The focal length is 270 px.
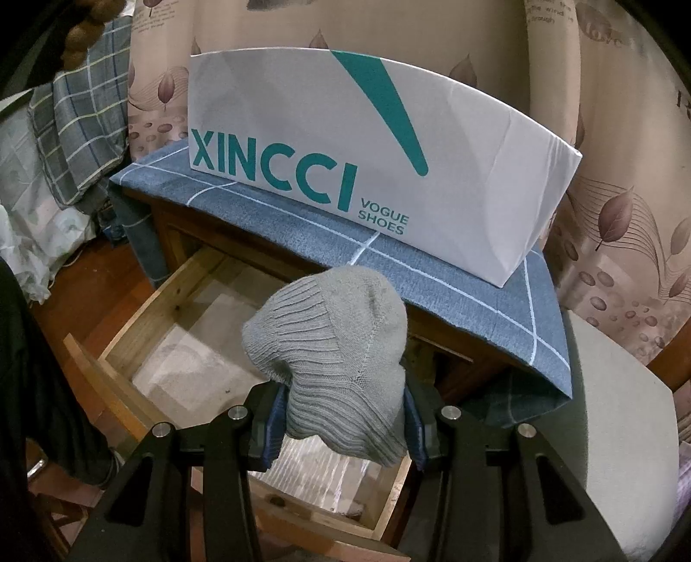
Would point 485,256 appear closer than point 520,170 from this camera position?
No

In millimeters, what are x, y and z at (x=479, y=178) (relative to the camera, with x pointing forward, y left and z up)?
(125, -76, 64)

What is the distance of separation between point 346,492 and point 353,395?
246mm

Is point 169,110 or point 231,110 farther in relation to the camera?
point 169,110

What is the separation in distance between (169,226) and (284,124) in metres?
0.224

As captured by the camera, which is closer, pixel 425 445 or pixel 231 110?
pixel 425 445

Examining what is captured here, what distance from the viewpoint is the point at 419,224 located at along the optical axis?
6.37 inches

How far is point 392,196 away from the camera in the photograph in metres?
0.156

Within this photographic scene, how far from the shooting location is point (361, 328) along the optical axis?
94 mm

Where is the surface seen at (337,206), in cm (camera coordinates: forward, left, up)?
(17.8, 0.4, 6.1)

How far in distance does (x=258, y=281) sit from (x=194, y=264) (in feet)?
0.364

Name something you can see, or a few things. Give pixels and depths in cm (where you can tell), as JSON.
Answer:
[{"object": "grey flat-topped seat", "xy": [613, 415]}, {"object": "open wooden drawer", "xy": [173, 303], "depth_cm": 32.0}, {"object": "blue checked cloth", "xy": [432, 277], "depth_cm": 15.4}, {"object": "white XINCCI shoe box", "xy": [454, 143], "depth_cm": 11.7}]

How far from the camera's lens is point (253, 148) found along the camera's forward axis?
16.9cm

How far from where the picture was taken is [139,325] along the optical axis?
0.865 ft

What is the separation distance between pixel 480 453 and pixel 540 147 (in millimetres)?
147

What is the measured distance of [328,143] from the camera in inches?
5.78

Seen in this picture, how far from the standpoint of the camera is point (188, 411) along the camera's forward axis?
26.6cm

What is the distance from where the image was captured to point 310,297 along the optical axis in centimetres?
9.9
